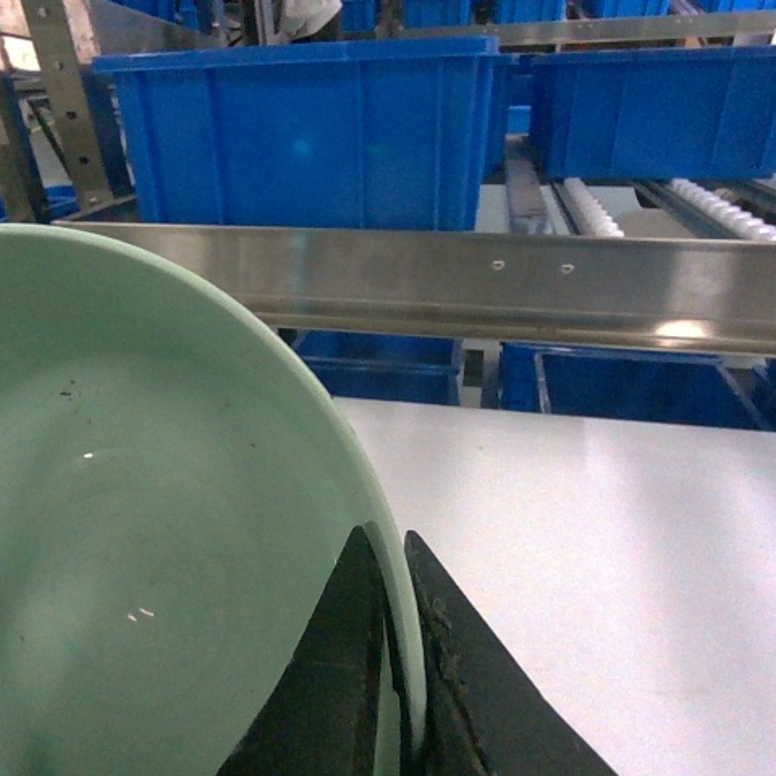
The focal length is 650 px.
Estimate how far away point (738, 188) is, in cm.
93.7
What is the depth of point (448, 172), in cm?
56.3
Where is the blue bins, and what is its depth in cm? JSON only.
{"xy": [314, 138], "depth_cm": 57.2}
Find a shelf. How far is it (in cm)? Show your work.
Pixel: (476, 283)
Opposite edges: (444, 336), (447, 234)
Apparent size = √((447 - 444)² + (336 - 234)²) = 102 px
Real size ≈ 9.8 cm
Depth = focal length × real size / apparent size = 650 × 9.8 / 102 = 62.5 cm
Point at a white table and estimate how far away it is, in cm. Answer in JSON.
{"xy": [637, 566], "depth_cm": 49.2}
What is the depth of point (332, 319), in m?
0.63
